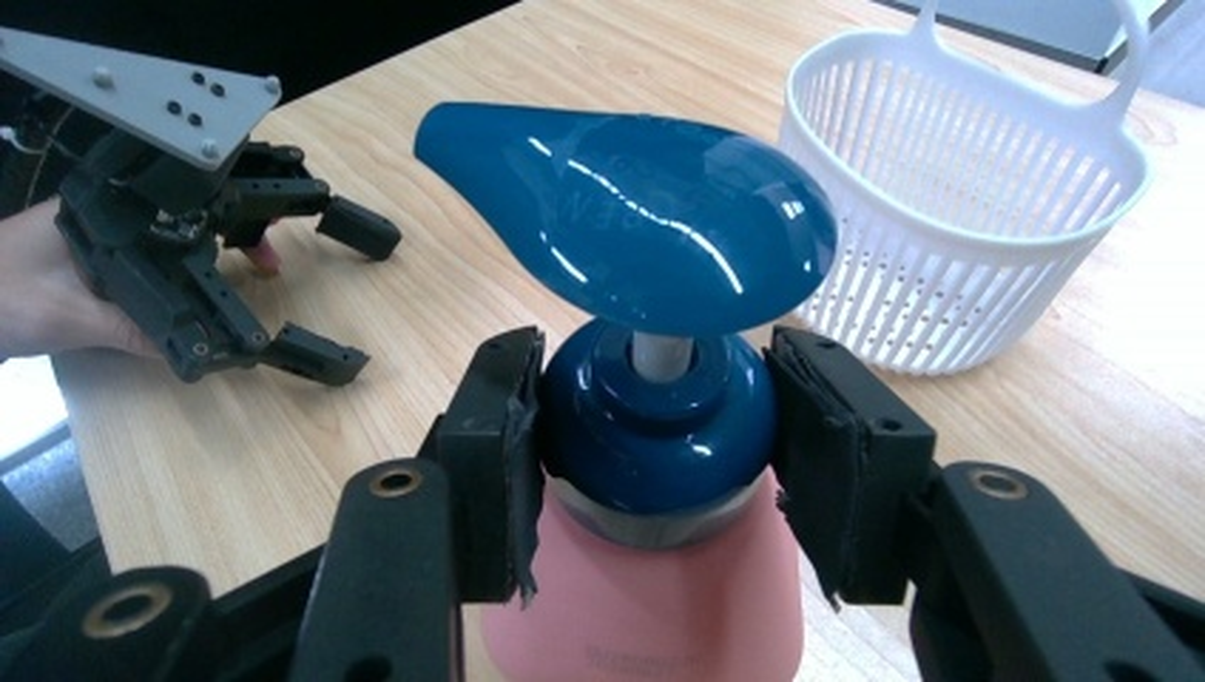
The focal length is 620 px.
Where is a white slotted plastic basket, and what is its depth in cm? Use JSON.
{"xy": [981, 177], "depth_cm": 26.8}
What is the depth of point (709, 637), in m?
0.090
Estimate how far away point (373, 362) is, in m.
0.303
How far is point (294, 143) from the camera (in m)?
0.431
